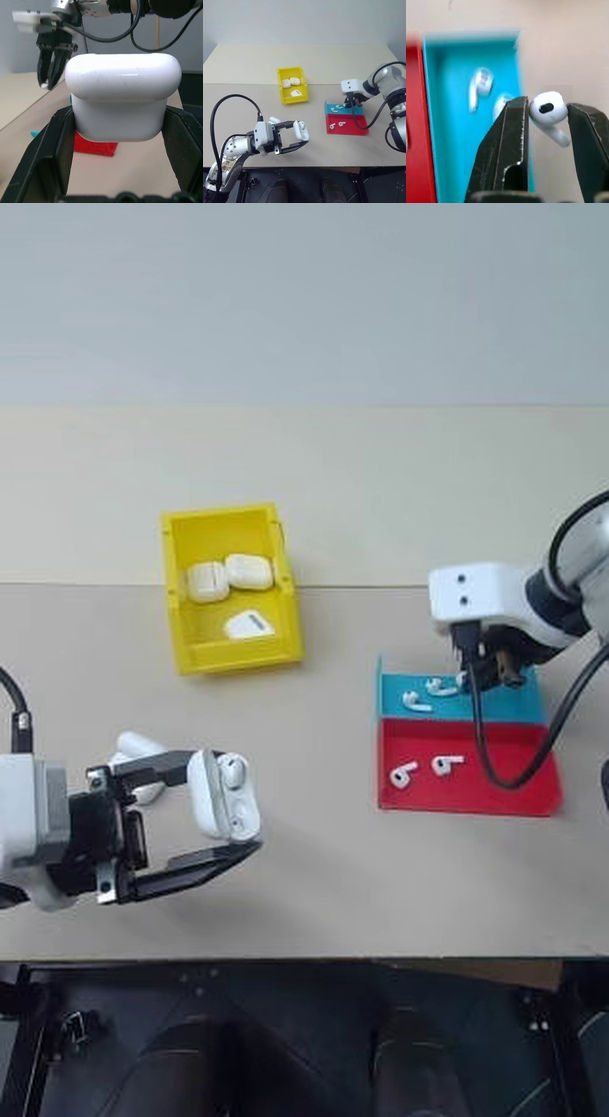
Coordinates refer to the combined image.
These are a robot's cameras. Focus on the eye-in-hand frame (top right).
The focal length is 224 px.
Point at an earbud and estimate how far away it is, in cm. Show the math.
Pixel: (548, 111)
Edges: (546, 92), (550, 138)
Apparent size = sqrt((550 - 546)**2 + (138 - 92)**2) = 46 px
Real size ~ 2.2 cm
Distance from the camera = focal length * real size / apparent size = 224 * 2.2 / 46 = 10.7 cm
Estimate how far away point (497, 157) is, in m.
0.063
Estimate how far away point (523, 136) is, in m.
0.069
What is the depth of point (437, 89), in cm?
16.6
